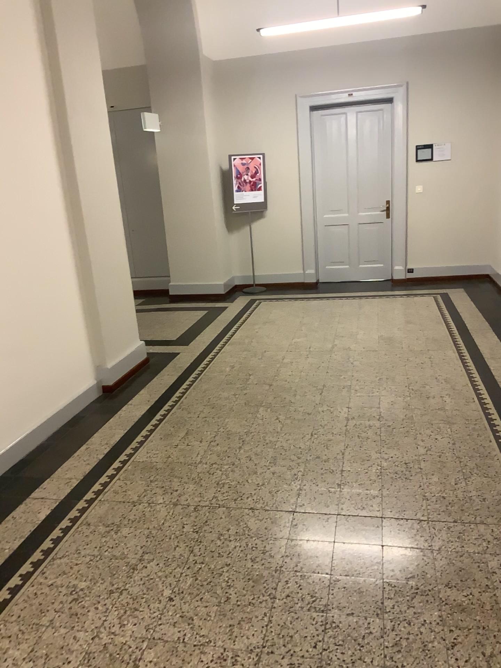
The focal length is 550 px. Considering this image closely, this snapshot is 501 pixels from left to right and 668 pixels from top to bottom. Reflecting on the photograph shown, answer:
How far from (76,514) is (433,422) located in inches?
82.5

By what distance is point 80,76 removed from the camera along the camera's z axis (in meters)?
4.02

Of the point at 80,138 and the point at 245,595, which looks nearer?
the point at 245,595

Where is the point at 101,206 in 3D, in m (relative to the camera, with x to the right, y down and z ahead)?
(-1.13, -0.92, 4.25)

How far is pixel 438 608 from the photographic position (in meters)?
1.98

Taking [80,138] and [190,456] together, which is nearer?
[190,456]

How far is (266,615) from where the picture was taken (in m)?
2.02

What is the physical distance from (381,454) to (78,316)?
2.34 meters

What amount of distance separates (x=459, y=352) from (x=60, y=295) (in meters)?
3.13

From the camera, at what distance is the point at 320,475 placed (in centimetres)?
290

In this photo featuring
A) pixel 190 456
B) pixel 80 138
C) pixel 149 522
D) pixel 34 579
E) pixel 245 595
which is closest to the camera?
pixel 245 595

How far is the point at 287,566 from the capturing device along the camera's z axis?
225 centimetres

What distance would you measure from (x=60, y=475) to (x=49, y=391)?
77 centimetres

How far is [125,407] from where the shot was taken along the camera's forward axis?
397 cm

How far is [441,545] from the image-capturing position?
229 centimetres

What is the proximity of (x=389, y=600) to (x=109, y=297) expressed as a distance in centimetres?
308

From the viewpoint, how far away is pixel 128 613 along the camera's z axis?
6.78 ft

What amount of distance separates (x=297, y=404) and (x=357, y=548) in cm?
153

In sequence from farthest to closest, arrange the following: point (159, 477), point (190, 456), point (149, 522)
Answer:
point (190, 456) > point (159, 477) > point (149, 522)

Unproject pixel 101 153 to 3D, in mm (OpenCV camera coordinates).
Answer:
(-1134, -1327, 4262)

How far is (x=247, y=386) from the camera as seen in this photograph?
4168mm

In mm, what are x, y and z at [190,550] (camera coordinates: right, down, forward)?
(-253, 963, 2385)
